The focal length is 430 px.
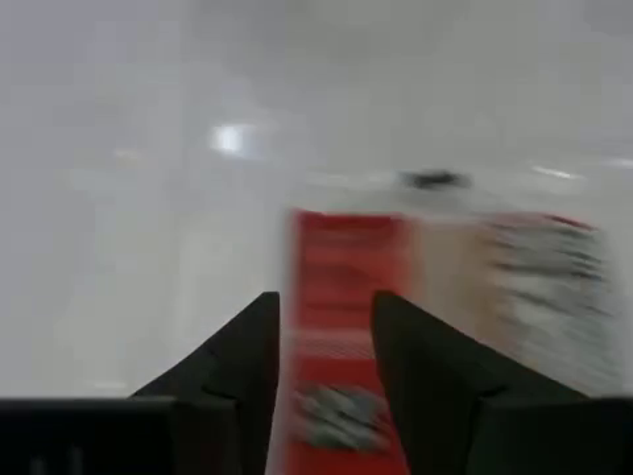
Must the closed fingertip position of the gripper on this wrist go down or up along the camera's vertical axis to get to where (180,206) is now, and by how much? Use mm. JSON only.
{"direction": "up", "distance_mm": 33}

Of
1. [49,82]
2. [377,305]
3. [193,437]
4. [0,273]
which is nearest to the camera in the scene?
[193,437]

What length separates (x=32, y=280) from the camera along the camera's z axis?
0.516ft

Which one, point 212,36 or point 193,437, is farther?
point 212,36

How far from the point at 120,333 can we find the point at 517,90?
0.656 feet

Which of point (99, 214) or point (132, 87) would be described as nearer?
point (99, 214)

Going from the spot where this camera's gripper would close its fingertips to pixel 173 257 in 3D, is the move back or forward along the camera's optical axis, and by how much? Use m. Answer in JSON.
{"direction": "forward", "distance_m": 0.054}

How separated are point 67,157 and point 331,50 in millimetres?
130

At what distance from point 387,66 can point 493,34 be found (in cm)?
5.7

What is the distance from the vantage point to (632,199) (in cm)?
18.3

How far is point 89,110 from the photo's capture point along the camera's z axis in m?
0.187

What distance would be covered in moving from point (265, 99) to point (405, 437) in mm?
154

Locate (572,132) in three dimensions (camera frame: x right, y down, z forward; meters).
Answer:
(0.112, -0.046, 0.195)

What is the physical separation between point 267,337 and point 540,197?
5.79 inches

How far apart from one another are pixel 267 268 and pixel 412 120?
9.3 centimetres

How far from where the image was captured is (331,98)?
195 millimetres

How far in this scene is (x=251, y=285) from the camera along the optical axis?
0.162 meters

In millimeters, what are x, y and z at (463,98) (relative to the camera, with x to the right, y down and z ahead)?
(66, -63, 199)

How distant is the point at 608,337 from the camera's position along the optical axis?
157 millimetres

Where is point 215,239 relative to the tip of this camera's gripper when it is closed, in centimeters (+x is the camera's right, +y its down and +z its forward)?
(-4.3, -1.9, 5.8)

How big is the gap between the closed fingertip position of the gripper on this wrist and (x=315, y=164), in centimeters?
8.9

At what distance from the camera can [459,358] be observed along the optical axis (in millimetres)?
70

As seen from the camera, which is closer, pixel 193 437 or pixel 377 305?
pixel 193 437

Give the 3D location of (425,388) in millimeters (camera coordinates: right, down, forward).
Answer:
(18, 26, 74)

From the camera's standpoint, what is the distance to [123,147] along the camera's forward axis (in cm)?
18.1

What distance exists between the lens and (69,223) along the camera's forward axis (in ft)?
0.546

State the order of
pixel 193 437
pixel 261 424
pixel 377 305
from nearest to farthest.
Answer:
pixel 193 437
pixel 261 424
pixel 377 305
